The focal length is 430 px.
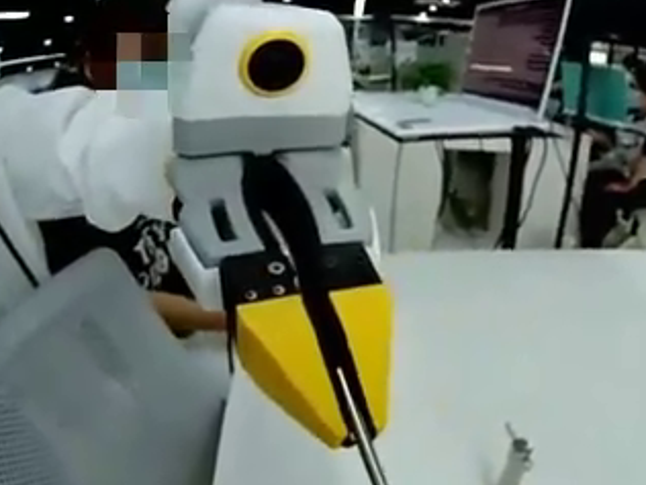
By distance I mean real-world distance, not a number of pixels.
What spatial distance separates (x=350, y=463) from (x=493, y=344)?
0.20m

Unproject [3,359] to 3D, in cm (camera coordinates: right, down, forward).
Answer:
(-18.6, 5.5, 19.3)

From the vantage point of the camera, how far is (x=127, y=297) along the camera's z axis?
0.30 metres

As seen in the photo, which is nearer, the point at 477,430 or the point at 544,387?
the point at 477,430

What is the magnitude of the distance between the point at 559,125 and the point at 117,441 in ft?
7.61

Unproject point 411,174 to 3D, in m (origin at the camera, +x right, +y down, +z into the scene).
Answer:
(0.372, -0.294, 1.815)

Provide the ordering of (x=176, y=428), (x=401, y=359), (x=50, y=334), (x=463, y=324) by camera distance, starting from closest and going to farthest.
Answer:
1. (x=50, y=334)
2. (x=176, y=428)
3. (x=401, y=359)
4. (x=463, y=324)

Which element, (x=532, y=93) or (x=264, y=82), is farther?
(x=532, y=93)

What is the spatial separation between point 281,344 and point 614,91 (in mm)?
1920

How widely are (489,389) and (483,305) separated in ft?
0.47

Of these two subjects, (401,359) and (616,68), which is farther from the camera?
(616,68)

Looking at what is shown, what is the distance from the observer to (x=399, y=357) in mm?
388

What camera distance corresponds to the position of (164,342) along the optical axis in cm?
32.0

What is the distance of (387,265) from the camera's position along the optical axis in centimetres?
56.7

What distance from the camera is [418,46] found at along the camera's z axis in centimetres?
475.2

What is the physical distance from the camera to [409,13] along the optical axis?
4.61 metres

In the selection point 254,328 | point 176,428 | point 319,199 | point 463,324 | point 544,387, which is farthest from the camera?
point 463,324

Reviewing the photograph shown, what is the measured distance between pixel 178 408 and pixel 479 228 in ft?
8.03

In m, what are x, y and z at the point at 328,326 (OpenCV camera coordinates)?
(0.001, 0.026, 0.132)

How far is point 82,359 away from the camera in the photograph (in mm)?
244

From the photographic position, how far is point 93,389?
0.24m

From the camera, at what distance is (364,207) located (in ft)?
0.58

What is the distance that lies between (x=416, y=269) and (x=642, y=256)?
0.40 m
